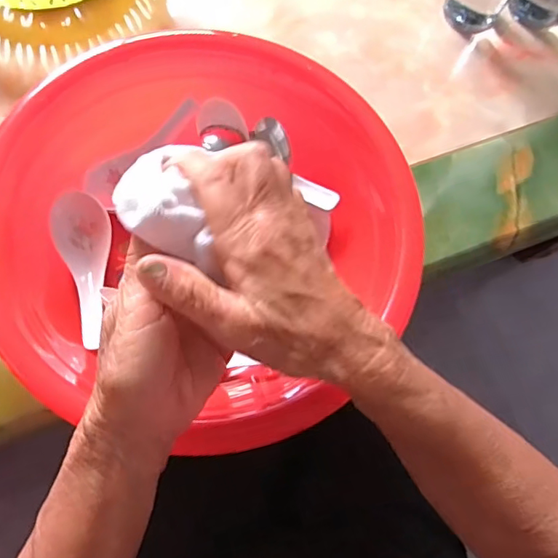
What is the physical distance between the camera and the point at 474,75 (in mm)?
543

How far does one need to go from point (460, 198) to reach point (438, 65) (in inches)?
5.84

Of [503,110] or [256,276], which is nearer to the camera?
[256,276]

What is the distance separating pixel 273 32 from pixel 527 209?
299 mm

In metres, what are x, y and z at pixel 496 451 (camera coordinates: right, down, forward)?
(0.107, 0.086, 0.286)

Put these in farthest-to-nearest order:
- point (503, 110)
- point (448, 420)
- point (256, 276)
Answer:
point (503, 110) > point (448, 420) > point (256, 276)

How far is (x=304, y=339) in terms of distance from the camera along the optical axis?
9.72 inches

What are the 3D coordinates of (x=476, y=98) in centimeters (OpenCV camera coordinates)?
(18.4, -17.4, 52.1)

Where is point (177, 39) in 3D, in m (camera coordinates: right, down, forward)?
(-0.080, -0.186, 0.388)

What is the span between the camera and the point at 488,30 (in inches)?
21.95

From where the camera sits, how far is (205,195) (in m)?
0.250

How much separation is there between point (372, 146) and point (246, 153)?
154 mm

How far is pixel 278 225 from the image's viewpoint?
260 mm

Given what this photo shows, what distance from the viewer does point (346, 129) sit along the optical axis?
0.401 metres

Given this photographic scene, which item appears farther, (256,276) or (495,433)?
(495,433)

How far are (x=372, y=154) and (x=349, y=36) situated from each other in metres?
0.213

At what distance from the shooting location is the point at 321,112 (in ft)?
1.343

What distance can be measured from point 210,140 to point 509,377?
2.284ft

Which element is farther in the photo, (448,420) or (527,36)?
(527,36)

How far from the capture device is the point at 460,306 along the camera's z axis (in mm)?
905

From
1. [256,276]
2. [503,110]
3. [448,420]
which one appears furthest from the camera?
[503,110]

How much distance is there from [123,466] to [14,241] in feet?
0.624

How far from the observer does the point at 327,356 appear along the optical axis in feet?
0.823
